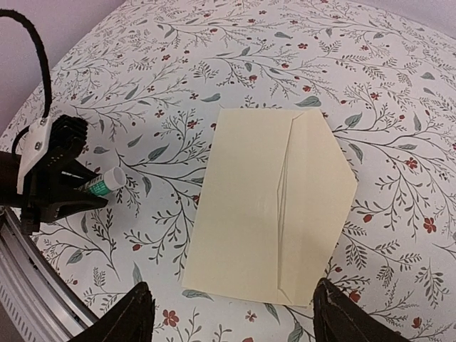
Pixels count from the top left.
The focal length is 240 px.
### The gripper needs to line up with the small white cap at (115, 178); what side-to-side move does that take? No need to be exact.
Centering the tool tip on the small white cap at (115, 178) calls for a sideways translation of 12 cm left.

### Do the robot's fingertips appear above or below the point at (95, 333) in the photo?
The robot's fingertips appear above the point at (95, 333) in the photo.

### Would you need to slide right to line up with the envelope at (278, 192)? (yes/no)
Yes.

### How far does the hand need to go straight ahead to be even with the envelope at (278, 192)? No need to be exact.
Looking down the gripper's axis, the fingertips are behind the envelope at (278, 192) by 15 cm.

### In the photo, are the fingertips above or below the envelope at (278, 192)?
In the photo, the fingertips are below the envelope at (278, 192).

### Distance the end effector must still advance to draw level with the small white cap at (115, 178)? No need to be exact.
In the pointing direction, the distance still to close between the jaws and the small white cap at (115, 178) is 16 cm.

